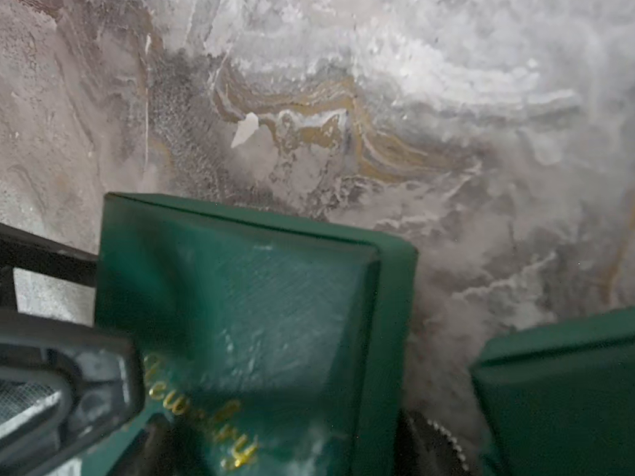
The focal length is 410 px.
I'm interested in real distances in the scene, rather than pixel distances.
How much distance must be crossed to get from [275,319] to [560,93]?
7.5 cm

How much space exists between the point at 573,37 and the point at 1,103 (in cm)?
26.8

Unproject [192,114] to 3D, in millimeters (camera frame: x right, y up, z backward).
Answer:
(-45, 42, -143)

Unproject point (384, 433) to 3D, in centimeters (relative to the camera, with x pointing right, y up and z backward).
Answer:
(1.2, -3.4, -8.3)

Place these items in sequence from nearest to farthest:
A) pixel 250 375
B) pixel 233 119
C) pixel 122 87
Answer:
pixel 250 375 < pixel 233 119 < pixel 122 87

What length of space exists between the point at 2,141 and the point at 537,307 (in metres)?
0.26

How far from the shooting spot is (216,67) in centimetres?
13.7

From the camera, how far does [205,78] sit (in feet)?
0.46

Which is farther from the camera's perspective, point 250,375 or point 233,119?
point 233,119

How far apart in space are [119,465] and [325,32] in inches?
4.31

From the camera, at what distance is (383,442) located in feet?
0.27

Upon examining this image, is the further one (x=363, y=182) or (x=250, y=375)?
(x=363, y=182)

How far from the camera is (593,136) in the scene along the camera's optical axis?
8.7cm

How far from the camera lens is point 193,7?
141 millimetres

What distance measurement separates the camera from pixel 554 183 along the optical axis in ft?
0.30

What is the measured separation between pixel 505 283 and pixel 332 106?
0.202 ft

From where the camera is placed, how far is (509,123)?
0.310 ft

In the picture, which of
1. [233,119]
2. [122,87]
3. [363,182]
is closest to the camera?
[363,182]

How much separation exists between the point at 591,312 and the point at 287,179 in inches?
3.14

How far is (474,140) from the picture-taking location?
0.322 feet

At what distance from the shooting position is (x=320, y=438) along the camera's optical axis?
3.02 inches

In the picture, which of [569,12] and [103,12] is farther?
[103,12]

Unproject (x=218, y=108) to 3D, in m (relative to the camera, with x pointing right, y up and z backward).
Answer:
(-0.035, 0.042, -0.137)
